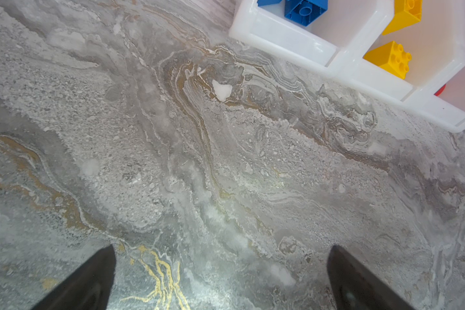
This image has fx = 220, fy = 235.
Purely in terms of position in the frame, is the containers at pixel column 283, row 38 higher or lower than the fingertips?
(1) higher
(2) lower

1

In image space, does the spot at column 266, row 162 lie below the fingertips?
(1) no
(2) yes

1

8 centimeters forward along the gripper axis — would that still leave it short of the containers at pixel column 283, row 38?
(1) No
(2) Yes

2

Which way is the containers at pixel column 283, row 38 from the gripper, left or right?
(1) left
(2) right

2

